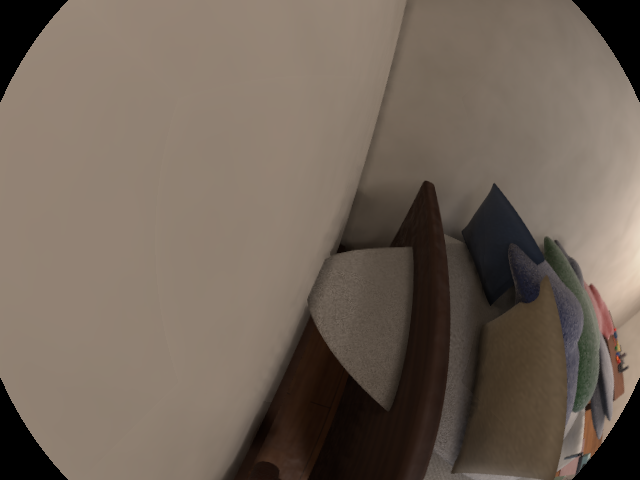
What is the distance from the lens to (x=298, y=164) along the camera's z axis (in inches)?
6.21

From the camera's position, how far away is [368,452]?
1.144ft

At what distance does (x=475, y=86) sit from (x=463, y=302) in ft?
3.168

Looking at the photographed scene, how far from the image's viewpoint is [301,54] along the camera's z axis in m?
0.086

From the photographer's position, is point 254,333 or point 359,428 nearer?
point 254,333

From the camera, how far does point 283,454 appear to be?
0.674 m

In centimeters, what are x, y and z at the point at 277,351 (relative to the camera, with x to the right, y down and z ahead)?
(-9.2, 24.2, 40.5)

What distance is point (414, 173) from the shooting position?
1034mm

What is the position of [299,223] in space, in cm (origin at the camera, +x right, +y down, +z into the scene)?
(-2.2, -1.8, 22.8)

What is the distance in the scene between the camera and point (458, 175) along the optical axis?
93.2 cm

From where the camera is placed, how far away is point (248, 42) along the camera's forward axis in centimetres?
5.0

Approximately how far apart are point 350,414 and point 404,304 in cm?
52.4

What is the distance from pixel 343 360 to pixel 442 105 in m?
1.120

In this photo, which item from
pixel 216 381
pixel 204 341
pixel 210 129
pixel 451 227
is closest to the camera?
pixel 210 129

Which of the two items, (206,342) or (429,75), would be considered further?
(429,75)

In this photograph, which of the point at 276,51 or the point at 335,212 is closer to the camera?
the point at 276,51

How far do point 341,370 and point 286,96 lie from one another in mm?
1293

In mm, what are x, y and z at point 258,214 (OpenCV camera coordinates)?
(-38, -16, 124)

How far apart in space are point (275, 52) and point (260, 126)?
3.8 centimetres

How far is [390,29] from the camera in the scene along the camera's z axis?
12.76 inches

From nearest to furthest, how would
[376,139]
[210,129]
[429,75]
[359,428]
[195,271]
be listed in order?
[210,129] < [195,271] < [359,428] < [429,75] < [376,139]

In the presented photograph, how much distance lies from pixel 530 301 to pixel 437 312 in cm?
30.3

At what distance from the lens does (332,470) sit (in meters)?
0.431
